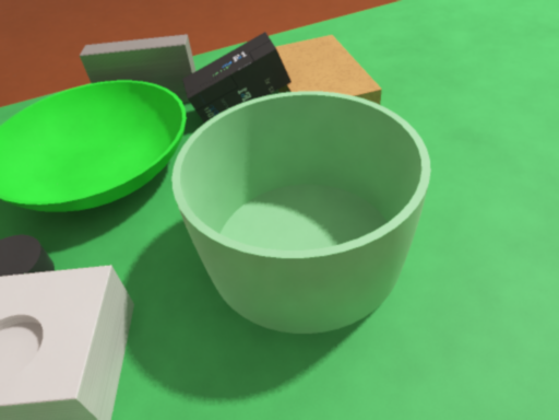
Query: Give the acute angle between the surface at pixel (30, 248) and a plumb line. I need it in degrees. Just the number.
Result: 90
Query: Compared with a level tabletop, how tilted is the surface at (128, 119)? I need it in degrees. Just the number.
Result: 34
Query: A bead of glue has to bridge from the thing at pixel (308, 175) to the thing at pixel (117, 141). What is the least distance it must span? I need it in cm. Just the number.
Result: 5.1
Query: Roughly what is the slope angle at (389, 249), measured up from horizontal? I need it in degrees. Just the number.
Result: 88
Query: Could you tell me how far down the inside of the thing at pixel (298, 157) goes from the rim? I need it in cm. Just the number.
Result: 8.3
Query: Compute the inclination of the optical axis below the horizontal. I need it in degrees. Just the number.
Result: 45
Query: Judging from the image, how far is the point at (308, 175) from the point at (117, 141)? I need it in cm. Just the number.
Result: 20.4
